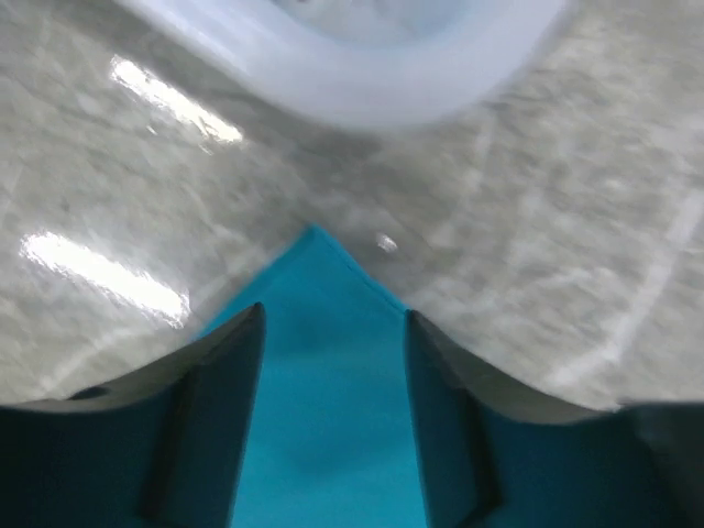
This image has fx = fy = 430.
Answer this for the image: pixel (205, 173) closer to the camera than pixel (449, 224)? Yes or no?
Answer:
yes
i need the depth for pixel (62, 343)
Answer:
17.2 centimeters
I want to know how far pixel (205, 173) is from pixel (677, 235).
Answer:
23.7 centimeters
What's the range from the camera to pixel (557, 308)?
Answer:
21.9 centimeters
